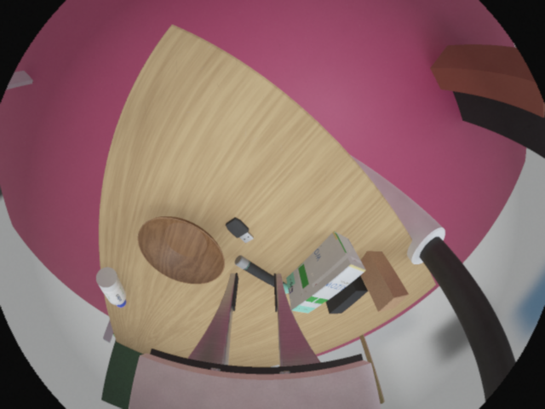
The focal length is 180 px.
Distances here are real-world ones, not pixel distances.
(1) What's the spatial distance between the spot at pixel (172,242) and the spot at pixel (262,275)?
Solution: 126 mm
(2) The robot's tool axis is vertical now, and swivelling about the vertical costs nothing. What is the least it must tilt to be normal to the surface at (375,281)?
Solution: 90°
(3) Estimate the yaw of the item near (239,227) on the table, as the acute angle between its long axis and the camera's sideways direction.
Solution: 55°
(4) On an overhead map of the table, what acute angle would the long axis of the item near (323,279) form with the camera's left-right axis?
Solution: 57°
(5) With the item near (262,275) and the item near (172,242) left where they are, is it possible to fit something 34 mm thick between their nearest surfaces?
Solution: No
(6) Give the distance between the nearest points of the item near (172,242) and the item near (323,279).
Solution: 98 mm
